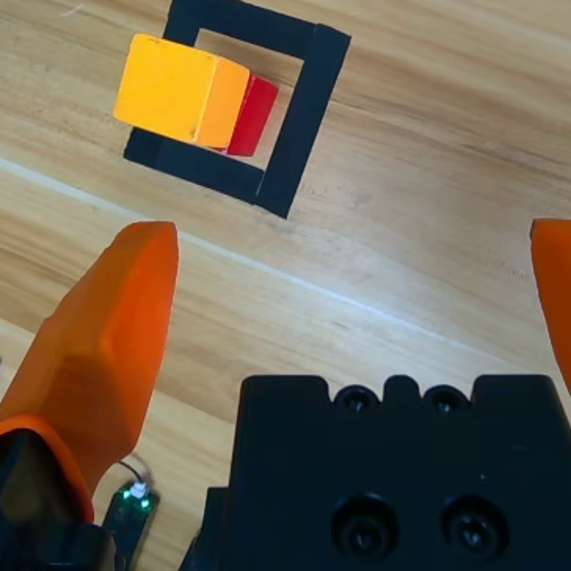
Input: What's the actual width across the yellow cube seen at 182,93?
Output: 37 millimeters
Input: How long does the yellow cube seen at 182,93 measure from end to end?
Output: 53 millimeters
Input: What is the distance between the camera and the yellow cube seen at 182,93?
Output: 255 millimeters
